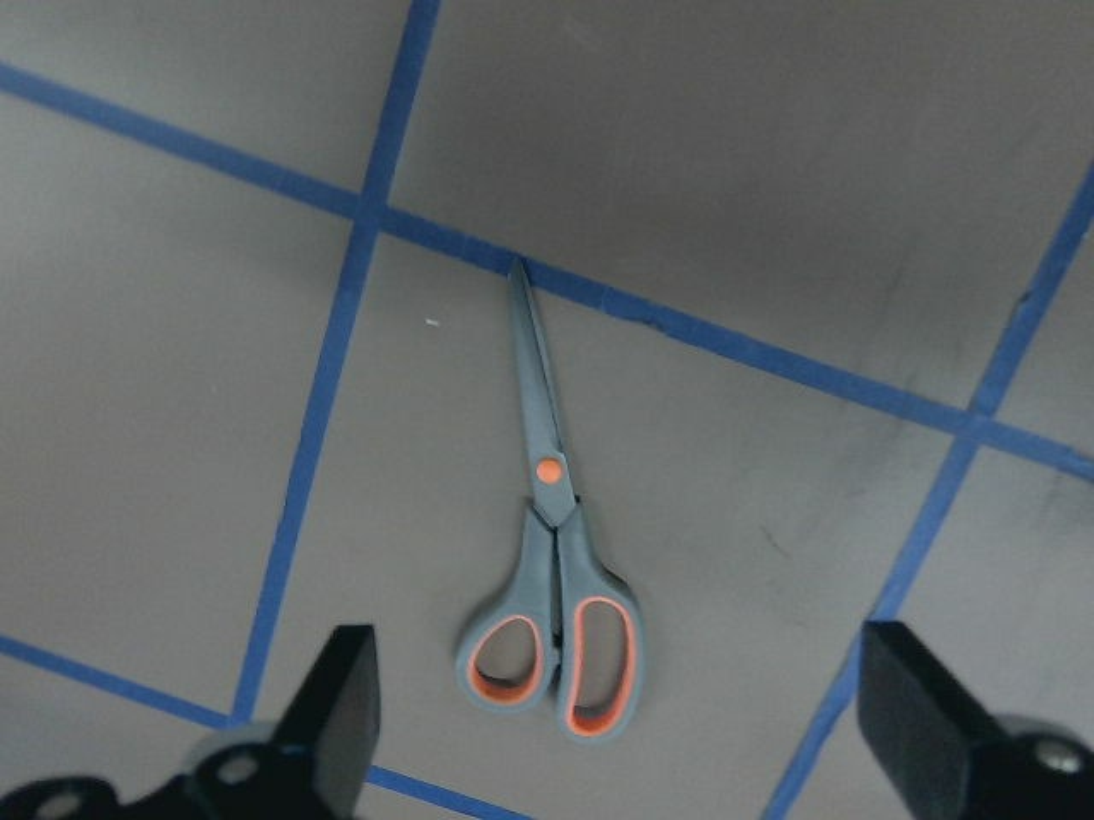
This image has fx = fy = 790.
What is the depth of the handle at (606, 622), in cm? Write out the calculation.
Real size ≈ 3.1 cm
Endpoints: (563, 622), (642, 622)
Size in the image = 642 - 563 = 79 px
Depth = focal length * real size / size in the image = 790 * 3.1 / 79 = 31.0 cm
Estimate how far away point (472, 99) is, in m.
0.276
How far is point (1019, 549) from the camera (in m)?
0.294
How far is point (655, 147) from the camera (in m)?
0.274
